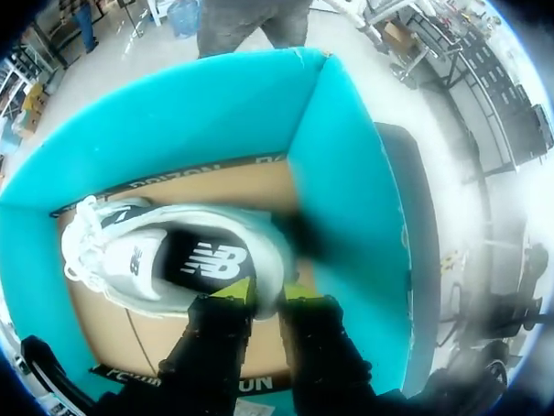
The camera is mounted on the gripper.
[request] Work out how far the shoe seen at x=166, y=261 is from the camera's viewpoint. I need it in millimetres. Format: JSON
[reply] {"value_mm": 150}
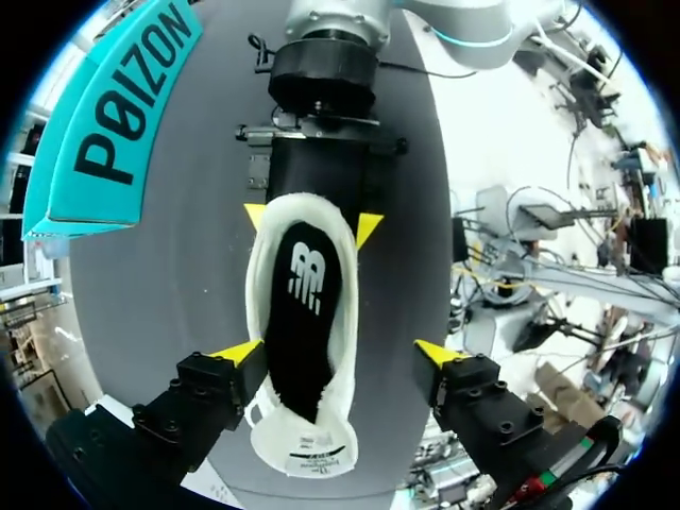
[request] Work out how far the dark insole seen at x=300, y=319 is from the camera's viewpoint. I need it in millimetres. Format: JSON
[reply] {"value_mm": 193}
